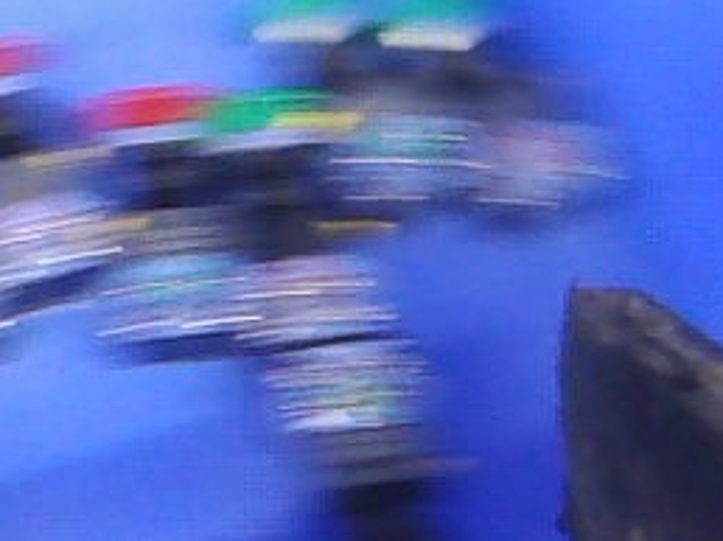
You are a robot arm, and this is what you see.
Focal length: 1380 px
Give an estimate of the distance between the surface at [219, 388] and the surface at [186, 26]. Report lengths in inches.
4.7 inches
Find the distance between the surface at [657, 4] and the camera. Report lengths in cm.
38.5 centimeters
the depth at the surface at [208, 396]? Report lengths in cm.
40.2 centimeters
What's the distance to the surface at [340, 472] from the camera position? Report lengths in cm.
37.5 centimeters
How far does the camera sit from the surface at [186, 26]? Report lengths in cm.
44.0 centimeters
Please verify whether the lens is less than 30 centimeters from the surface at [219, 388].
no
